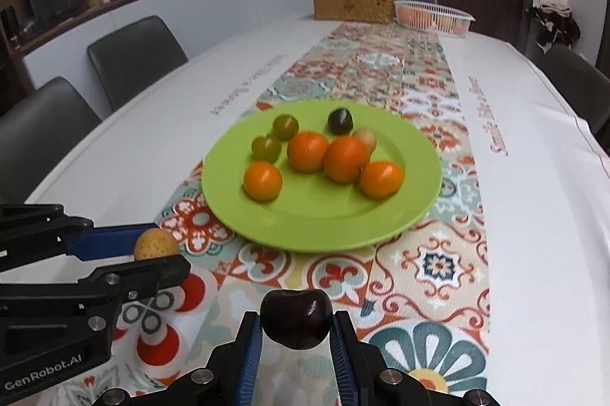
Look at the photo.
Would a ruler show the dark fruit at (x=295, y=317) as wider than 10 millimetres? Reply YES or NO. YES.
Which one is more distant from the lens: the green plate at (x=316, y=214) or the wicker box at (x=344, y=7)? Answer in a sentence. Ranking the green plate at (x=316, y=214) and the wicker box at (x=344, y=7) by depth, the farther comes out as the wicker box.
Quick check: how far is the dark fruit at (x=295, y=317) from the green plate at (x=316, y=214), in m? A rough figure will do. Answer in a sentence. The distance of the dark fruit at (x=295, y=317) from the green plate at (x=316, y=214) is about 0.14 metres.
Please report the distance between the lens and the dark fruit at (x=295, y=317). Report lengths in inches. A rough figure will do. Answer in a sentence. The z-distance from the camera to the dark fruit at (x=295, y=317) is 4 inches.
